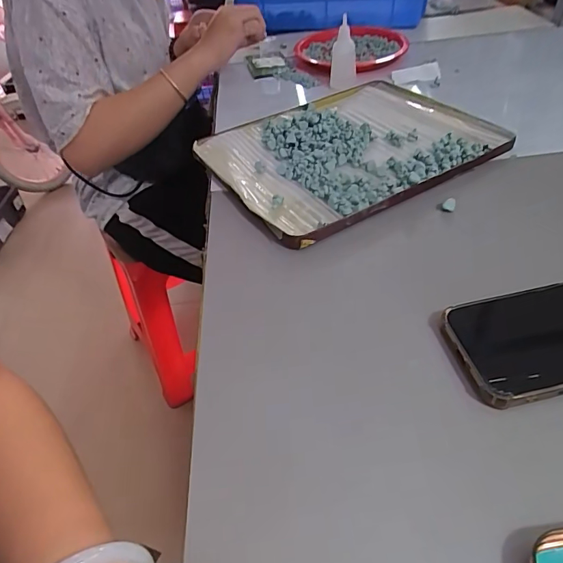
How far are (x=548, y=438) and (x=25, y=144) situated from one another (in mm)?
2393

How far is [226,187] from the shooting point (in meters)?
0.473

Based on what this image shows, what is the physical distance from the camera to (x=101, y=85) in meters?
0.649

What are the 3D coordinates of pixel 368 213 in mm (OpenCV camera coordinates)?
(82, -64, 414)

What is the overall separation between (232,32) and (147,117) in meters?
0.178

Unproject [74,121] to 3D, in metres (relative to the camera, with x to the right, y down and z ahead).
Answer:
(-0.290, -0.223, 0.617)

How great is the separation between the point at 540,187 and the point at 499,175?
0.043m

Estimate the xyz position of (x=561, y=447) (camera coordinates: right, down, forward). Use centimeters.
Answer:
(16.0, 9.5, 25.2)

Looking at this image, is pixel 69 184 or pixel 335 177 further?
pixel 69 184

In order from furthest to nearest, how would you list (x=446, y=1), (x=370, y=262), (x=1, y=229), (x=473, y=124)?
(x=1, y=229) → (x=446, y=1) → (x=473, y=124) → (x=370, y=262)

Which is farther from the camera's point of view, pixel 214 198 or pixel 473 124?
pixel 473 124

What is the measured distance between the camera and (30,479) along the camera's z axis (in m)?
0.234

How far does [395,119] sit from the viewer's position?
573mm

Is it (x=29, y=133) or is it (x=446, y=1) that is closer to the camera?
(x=446, y=1)

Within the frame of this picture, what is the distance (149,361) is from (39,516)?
1.267 meters

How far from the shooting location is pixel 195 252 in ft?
2.756

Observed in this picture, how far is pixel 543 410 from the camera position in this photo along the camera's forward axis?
10.69 inches

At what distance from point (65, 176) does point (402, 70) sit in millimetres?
1907

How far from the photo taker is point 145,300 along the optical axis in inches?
40.52

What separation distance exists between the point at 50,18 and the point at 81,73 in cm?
7.2

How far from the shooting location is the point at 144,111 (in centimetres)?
67.1

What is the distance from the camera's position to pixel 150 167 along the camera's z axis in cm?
80.4

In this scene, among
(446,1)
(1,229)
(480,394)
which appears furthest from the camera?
(1,229)
